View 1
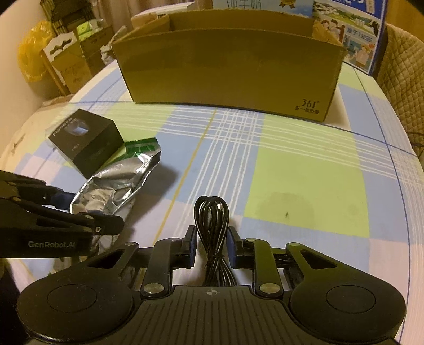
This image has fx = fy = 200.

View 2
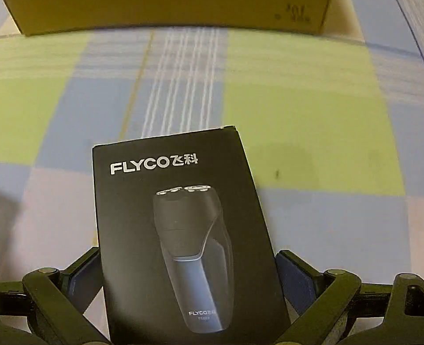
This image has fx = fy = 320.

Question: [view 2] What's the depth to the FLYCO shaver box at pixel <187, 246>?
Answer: 4.7 inches.

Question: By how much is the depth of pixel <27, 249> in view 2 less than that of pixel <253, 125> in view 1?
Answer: 2.4 inches.

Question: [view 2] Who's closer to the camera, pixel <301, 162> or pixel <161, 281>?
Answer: Pixel <161, 281>.

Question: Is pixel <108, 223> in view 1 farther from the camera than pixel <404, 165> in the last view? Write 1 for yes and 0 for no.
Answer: 0

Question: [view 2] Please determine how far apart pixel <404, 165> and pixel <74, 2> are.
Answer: 13.5 inches.

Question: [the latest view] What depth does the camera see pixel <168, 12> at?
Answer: 11.8 inches.

